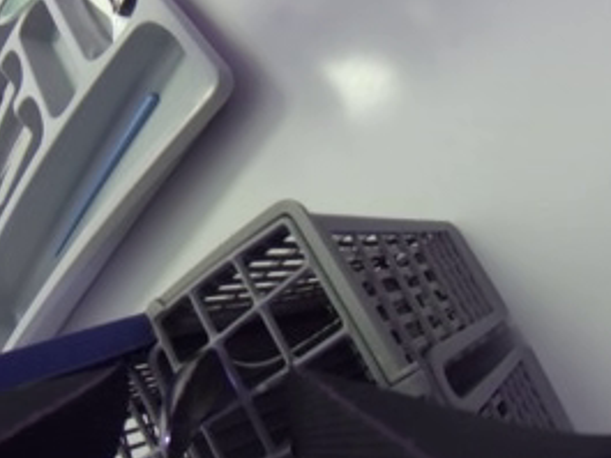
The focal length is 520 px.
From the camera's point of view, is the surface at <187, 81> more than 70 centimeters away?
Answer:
Nope
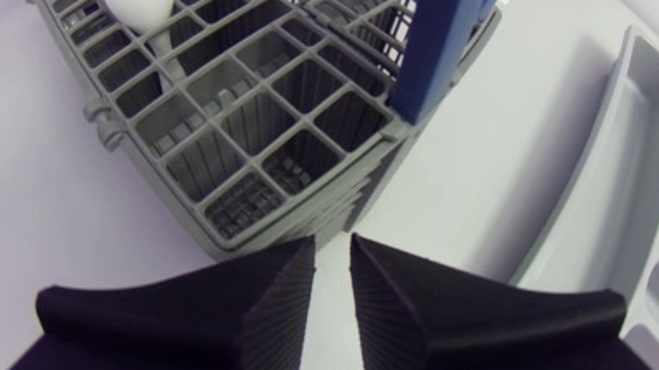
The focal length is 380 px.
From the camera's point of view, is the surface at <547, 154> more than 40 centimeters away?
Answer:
Nope
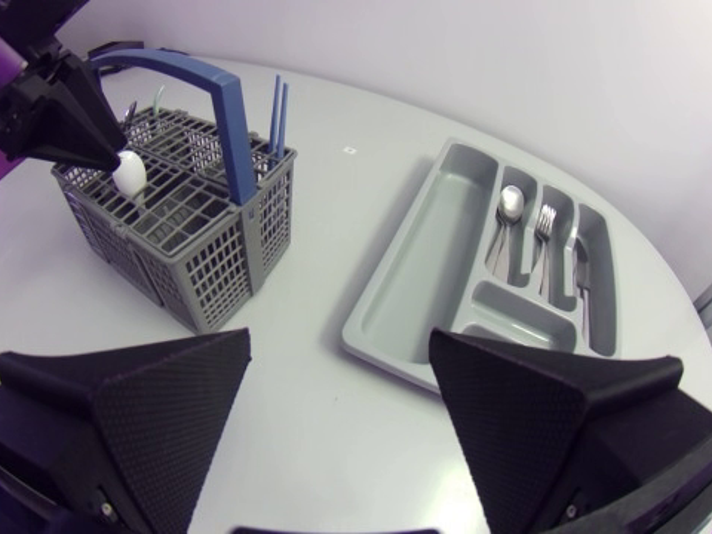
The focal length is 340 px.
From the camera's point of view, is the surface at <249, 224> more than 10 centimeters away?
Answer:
Yep
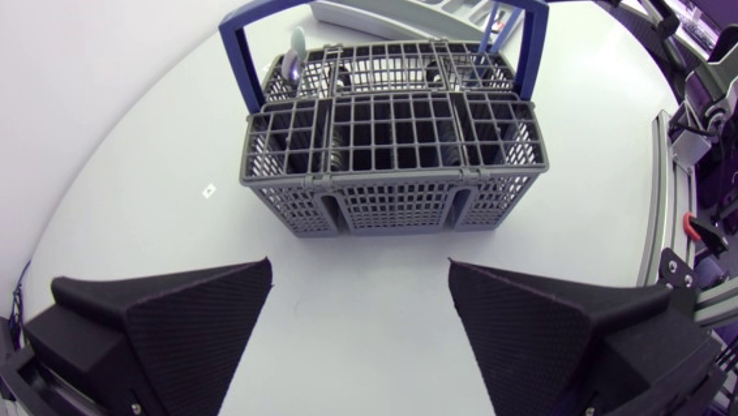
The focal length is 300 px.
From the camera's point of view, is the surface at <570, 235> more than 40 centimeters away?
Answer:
Nope
